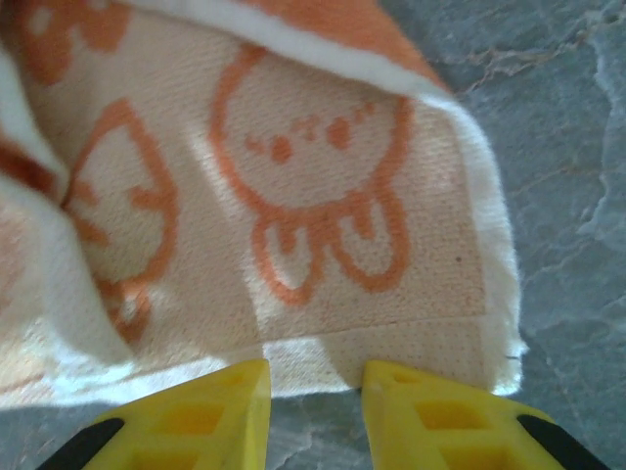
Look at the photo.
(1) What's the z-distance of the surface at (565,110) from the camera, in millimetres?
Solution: about 79 mm
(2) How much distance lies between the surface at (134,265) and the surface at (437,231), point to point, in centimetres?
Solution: about 7.7 cm
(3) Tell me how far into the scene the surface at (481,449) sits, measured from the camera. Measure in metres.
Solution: about 0.058 m
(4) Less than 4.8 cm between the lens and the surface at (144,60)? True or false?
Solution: false
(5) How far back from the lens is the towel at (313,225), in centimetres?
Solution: about 9.1 cm
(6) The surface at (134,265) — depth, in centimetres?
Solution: about 10.0 cm
